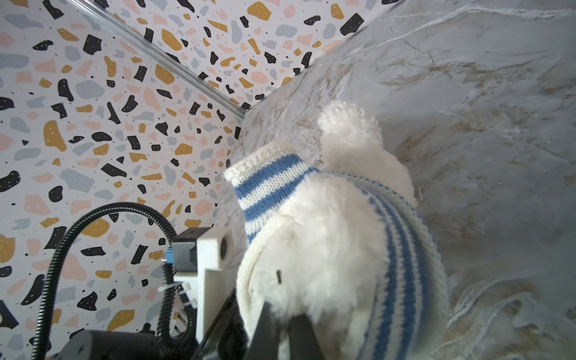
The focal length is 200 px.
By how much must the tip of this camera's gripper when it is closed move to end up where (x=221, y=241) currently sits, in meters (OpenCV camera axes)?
(-0.055, 0.004, 0.089)

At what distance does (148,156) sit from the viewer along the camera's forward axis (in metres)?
0.663

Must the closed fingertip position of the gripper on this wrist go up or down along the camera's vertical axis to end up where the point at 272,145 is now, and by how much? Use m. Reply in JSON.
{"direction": "up", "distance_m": 0.068}

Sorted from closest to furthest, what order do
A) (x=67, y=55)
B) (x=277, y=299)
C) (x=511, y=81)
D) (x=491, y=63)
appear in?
1. (x=277, y=299)
2. (x=511, y=81)
3. (x=491, y=63)
4. (x=67, y=55)

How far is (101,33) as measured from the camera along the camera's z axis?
2.030ft

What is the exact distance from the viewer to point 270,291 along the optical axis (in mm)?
76

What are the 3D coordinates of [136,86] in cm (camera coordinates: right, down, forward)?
(-48.3, -28.0, 66.5)

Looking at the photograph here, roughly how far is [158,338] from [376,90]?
46.7 centimetres

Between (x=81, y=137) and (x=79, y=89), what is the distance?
5.15 inches

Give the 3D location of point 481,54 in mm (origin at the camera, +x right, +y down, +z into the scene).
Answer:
(270, -157, 276)

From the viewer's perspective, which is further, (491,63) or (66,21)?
(66,21)

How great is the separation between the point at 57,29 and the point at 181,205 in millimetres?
564

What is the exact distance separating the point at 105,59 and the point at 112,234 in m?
0.495

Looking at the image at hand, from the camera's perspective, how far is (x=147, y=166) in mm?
657

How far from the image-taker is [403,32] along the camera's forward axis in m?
0.389

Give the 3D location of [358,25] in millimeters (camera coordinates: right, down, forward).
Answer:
(191, -362, 515)

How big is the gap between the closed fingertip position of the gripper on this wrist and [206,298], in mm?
120

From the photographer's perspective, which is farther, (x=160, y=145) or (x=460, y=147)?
(x=160, y=145)

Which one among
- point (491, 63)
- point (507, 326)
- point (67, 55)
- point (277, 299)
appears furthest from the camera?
point (67, 55)

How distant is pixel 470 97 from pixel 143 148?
80.3 centimetres

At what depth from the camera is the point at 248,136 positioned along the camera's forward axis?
0.744m

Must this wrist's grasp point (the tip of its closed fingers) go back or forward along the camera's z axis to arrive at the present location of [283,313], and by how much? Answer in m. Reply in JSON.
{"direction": "back", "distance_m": 0.023}

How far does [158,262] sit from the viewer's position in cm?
63.7

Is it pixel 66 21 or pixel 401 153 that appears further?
pixel 66 21

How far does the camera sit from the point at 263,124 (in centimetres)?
69.1

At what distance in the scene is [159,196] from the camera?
667 millimetres

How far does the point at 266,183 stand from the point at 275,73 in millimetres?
671
